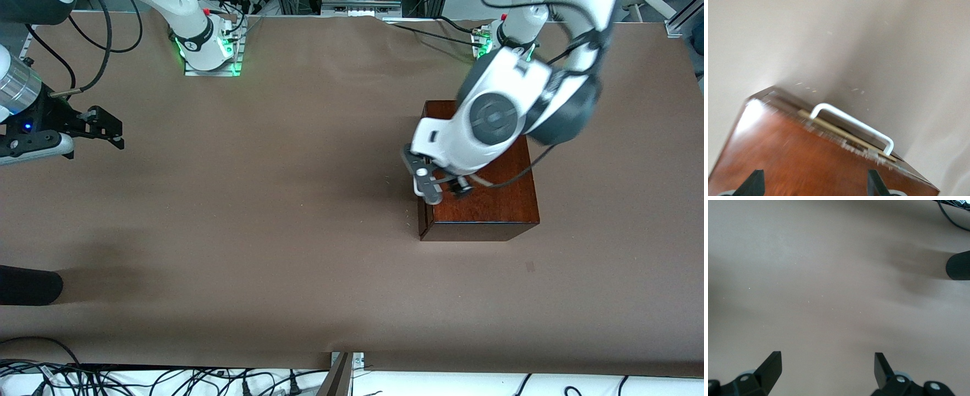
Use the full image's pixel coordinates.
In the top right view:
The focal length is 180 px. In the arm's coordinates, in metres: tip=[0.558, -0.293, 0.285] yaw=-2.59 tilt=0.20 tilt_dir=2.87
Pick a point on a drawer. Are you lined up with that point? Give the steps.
Drawer: at (861, 142)
Where the gripper would land: (810, 142)
Error right in the image ~ 0.090 m
Error up in the image ~ -0.028 m
Image right, in the arm's axes = (cos(yaw), sin(yaw)) = (cos(-2.59), sin(-2.59)) = (-0.852, -0.524)
Image up, in the arm's axes = (-sin(yaw), cos(yaw)) = (0.524, -0.852)
Move = error right * image right + error up * image up = 0.090 * (-0.852, -0.524) + (-0.028) * (0.524, -0.852) = (-0.091, -0.023) m
Target = tip + move = (0.558, -0.293) + (-0.091, -0.023) = (0.467, -0.316) m
Distance to move = sqrt((-0.091)**2 + (-0.023)**2) = 0.094 m
Lined up (within 0.02 m)? 0.094 >= 0.02, so no
